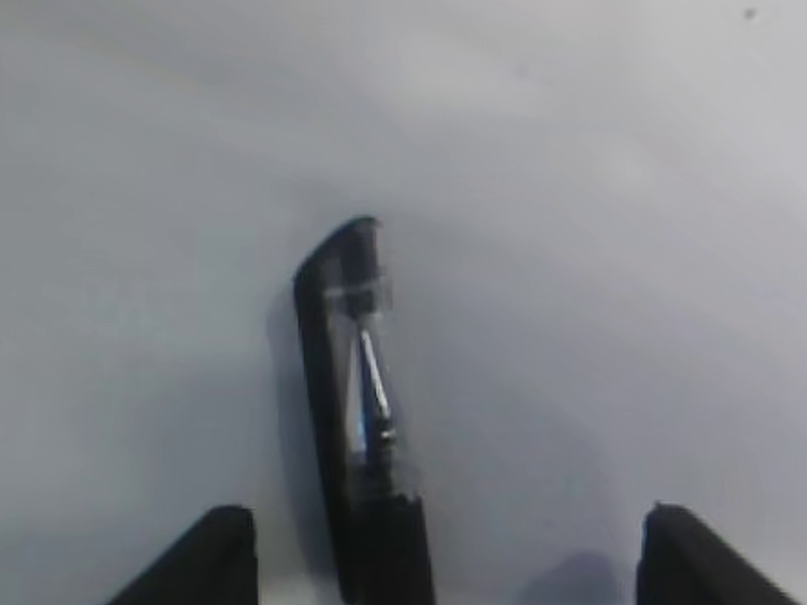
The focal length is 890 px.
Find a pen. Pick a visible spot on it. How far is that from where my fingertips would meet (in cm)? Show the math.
Where the fingertips would meet: pixel (448, 575), depth ~ 12.0 cm
Pen: pixel (340, 286), depth ~ 11.5 cm
Ahead = object depth - fingertip depth = 11.5 - 12.0 = -0.5 cm
Right of the fingertips ~ -1.4 cm
Down from the fingertips ~ -3.9 cm
Straight-line distance = sqrt(ahead**2 + right**2 + down**2) = sqrt((-0.5)**2 + (-1.4)**2 + (-3.9)**2) = 4.2 cm
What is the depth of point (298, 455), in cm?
12.1
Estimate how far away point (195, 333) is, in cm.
12.0
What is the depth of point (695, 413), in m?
0.127
